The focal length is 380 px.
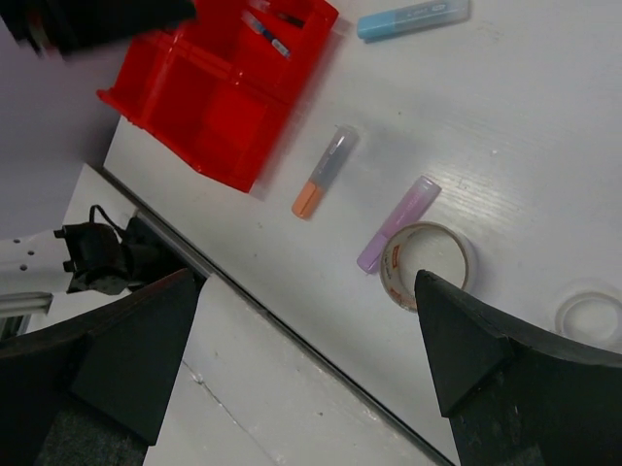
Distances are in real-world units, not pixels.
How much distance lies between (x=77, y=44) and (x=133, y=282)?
39.3 cm

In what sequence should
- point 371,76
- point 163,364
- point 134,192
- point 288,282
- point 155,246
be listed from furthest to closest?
point 134,192 > point 155,246 > point 288,282 > point 371,76 > point 163,364

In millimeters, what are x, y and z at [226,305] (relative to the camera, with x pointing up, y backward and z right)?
(-102, -515, -125)

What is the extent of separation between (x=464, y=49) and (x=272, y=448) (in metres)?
0.50

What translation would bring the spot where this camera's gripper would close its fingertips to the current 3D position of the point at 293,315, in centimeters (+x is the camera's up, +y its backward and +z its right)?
(-8.4, -31.6, -2.5)

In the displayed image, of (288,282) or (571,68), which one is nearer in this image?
(571,68)

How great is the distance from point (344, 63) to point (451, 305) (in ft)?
1.34

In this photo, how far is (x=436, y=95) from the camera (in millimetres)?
393

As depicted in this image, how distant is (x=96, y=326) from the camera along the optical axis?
0.289 feet

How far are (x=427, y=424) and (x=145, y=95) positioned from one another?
643 millimetres

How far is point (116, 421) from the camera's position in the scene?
3.62 inches

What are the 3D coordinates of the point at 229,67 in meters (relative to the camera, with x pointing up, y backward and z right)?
(0.189, -0.440, -0.104)

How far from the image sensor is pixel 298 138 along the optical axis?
479 millimetres

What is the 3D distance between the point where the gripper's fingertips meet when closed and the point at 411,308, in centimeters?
23.1

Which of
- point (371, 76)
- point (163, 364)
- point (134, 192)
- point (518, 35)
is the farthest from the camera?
point (134, 192)

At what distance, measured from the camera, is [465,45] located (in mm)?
382

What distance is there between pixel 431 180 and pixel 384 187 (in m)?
0.05

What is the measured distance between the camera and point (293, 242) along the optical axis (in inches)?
18.61

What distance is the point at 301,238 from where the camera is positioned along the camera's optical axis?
1.532 feet

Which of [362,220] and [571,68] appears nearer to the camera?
[571,68]

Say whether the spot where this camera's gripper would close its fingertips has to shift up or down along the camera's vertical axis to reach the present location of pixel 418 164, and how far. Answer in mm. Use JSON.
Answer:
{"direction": "up", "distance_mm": 88}

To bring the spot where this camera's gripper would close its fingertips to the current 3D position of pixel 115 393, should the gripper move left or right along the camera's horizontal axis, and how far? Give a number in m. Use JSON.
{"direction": "left", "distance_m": 0.044}

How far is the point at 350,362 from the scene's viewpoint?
422mm

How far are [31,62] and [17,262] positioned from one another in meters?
0.37

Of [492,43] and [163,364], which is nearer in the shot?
[163,364]

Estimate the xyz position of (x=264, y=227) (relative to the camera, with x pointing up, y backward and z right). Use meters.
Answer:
(0.003, -0.498, -0.071)

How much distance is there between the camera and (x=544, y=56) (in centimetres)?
34.5
